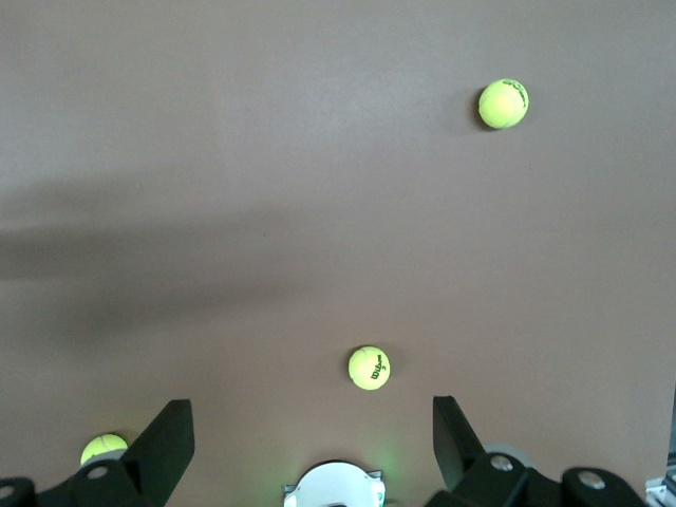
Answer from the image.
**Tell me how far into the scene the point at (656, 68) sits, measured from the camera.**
Approx. 621 mm.

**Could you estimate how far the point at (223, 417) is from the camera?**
Approx. 710 mm.

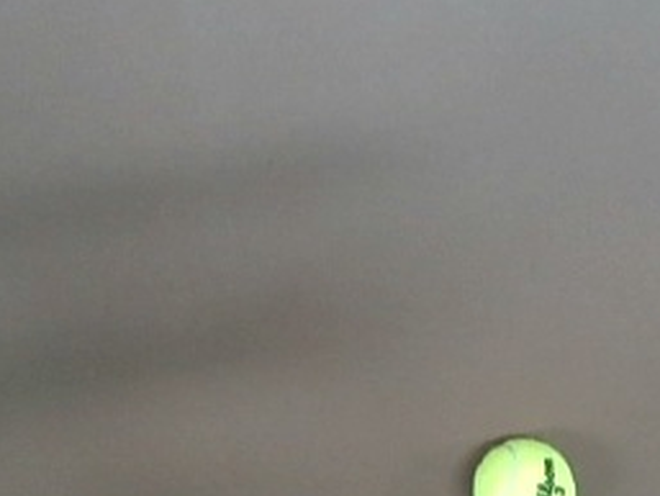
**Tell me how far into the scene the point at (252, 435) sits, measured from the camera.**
Approx. 702 mm.

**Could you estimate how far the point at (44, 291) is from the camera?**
Approx. 682 mm.

